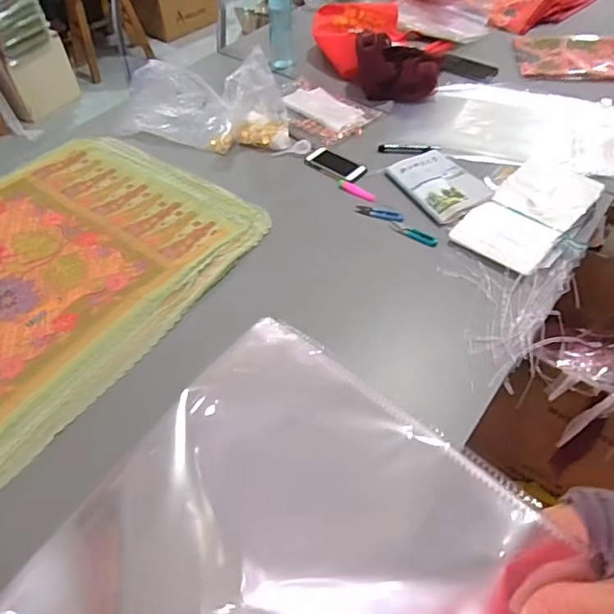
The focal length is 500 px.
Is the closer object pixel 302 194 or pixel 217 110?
pixel 302 194

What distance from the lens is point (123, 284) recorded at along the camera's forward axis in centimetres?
93.8

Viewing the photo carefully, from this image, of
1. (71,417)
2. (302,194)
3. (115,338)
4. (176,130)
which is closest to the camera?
(71,417)

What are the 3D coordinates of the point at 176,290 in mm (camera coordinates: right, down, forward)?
(-240, -29, 919)

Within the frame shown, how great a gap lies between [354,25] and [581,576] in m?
1.497

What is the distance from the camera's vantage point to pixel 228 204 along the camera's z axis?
3.436 ft

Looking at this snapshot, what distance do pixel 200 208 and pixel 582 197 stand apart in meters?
0.777

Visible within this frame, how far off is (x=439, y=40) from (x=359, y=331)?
3.237ft

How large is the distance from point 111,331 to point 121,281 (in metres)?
0.119

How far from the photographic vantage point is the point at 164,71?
1232 mm

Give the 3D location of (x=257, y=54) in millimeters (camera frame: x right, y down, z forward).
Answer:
(-108, -549, 1090)

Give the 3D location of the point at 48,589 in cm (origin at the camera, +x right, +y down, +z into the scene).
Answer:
(-18.1, 19.8, 35.1)

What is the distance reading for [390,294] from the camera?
3.061 ft

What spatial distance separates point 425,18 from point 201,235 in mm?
1075

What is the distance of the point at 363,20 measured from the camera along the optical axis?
1439 millimetres

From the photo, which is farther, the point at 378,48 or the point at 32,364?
the point at 378,48

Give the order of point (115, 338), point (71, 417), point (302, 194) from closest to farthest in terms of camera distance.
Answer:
point (71, 417) < point (115, 338) < point (302, 194)

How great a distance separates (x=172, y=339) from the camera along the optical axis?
0.868 m

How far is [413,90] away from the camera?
128.1cm

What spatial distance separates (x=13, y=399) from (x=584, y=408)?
99.5 cm

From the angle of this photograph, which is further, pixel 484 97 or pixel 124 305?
pixel 484 97

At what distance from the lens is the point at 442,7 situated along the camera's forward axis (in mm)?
1554

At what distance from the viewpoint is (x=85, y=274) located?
95.8 centimetres
